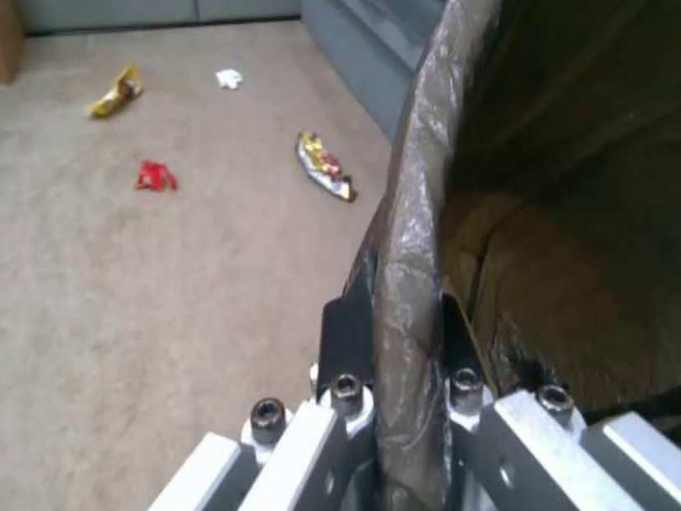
Input: From where this photo was taken, how far away is the point at [187, 373]? Report lengths in inches. Number only.
Output: 23.2
Input: How far away from the viewer does the point at [293, 135] sit? Report lengths in inches. Number only.
Output: 42.1
Input: Could you estimate how far the point at [137, 73] is from the camera? Report lengths in inches. Number only.
Output: 48.1
Input: Tell me the distance from the viewpoint to the point at [128, 51]. Report lengths in inches. Number only.
Output: 52.5
Input: Which of the point at [298, 378] and the point at [394, 33] is at the greater distance from the camera?
Output: point at [394, 33]
